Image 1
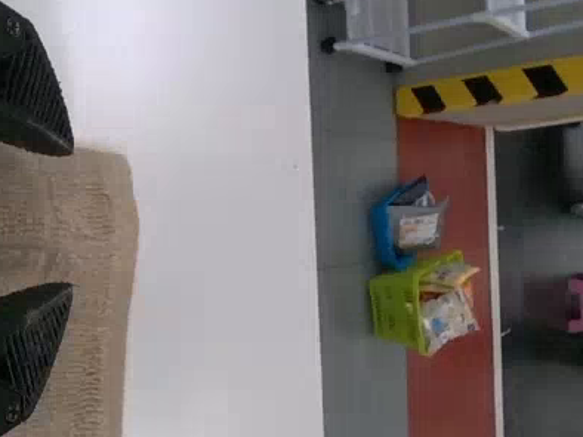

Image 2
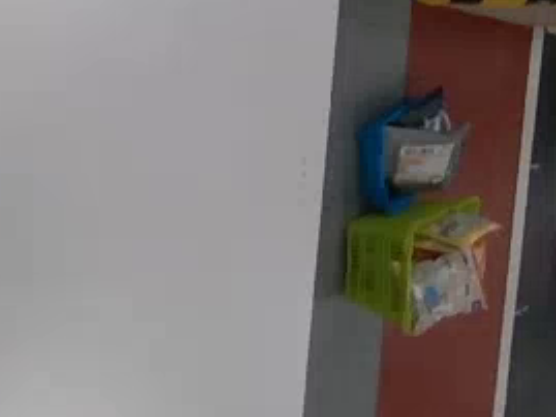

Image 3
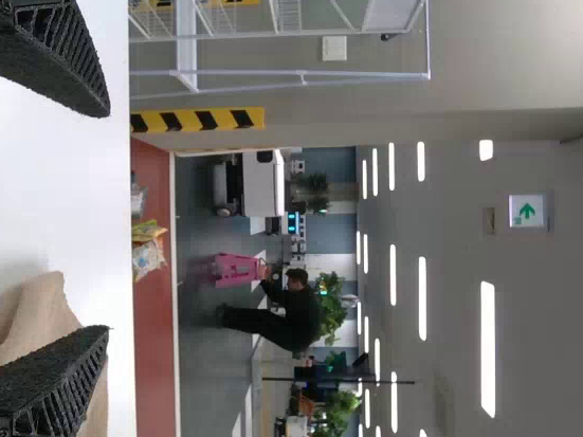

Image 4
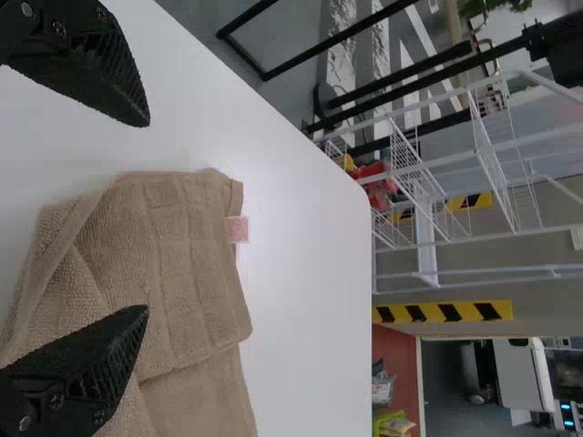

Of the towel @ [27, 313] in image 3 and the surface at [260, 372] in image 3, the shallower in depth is the towel @ [27, 313] in image 3.
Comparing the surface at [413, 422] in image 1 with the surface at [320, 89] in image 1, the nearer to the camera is the surface at [320, 89] in image 1.
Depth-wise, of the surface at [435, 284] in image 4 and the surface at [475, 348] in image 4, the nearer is the surface at [435, 284] in image 4.
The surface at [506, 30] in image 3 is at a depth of 2.0m.
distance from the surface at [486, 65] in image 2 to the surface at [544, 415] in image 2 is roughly 1.6m
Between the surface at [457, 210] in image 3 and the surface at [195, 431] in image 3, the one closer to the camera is the surface at [195, 431] in image 3.
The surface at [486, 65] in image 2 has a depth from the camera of 2.5m.
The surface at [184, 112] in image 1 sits 0.3m from the camera.
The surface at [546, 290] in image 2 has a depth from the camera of 3.2m.
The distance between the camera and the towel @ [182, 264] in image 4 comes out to 0.3m.
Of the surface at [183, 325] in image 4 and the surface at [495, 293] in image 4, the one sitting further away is the surface at [495, 293] in image 4.
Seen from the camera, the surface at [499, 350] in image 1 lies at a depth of 2.8m.
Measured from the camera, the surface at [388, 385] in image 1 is 2.0m away.
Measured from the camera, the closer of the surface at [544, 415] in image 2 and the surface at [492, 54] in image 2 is the surface at [492, 54] in image 2.
